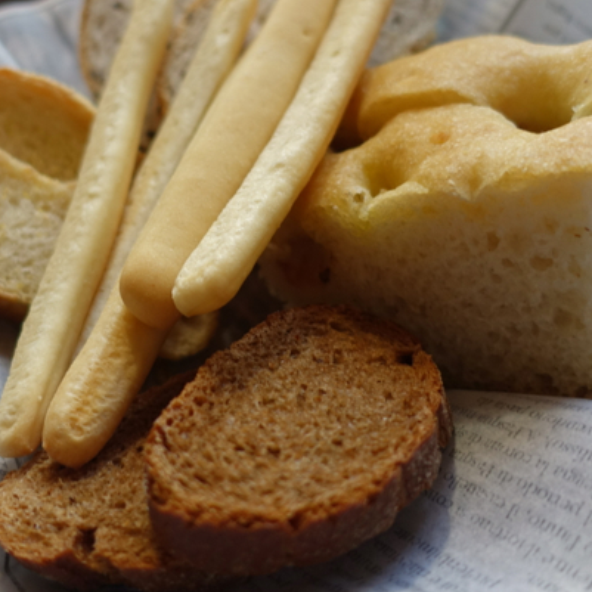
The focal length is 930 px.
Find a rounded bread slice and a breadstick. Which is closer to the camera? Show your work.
Rounded bread slice: at (296, 442), depth ~ 20.9 cm
Breadstick: at (87, 225), depth ~ 26.1 cm
Compare the depths: 20.9 < 26.1
Closer: rounded bread slice
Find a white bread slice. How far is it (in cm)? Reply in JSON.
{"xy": [495, 250], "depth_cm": 22.4}
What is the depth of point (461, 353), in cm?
24.5
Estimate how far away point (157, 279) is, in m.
0.228
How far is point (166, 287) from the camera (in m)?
0.228
